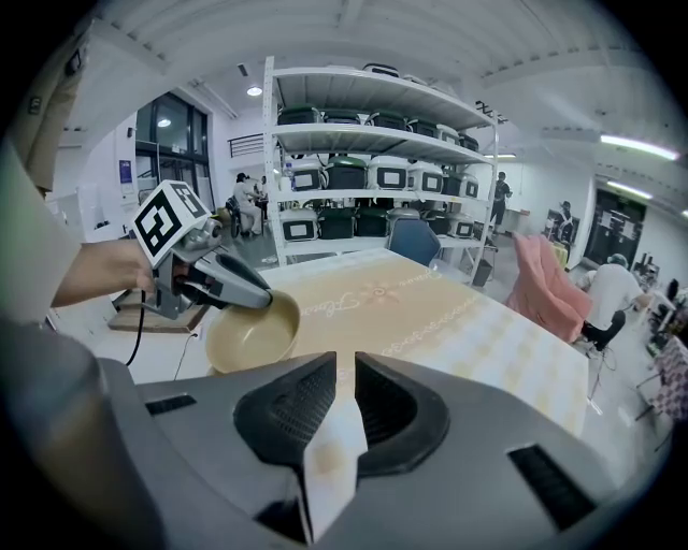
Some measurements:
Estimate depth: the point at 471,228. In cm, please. 149 centimeters.
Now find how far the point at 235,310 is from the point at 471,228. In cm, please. 208 centimeters.
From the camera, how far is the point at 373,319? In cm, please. 33 centimeters.
